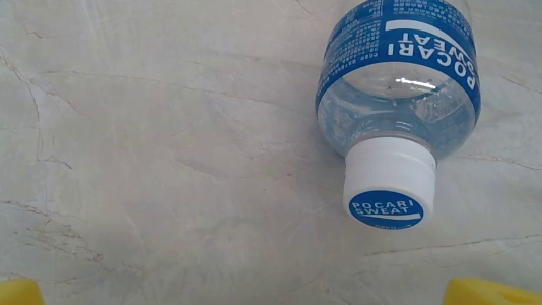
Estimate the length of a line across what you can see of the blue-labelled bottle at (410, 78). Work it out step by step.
True span ≈ 5.8 cm
Endpoints: (320, 78), (478, 78)
Span in the image = 478 − 320 = 158 px
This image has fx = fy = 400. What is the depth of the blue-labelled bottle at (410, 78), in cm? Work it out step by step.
Distance from the camera = focal length × true span ÷ span in the image = 400 × 5.8 ÷ 158 = 14.7 cm
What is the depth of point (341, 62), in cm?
15.5
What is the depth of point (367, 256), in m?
0.16
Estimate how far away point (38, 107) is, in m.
0.21
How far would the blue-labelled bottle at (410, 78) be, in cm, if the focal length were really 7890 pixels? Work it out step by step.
Distance from the camera = focal length × true span ÷ span in the image = 7890 × 5.8 ÷ 158 = 289.6 cm
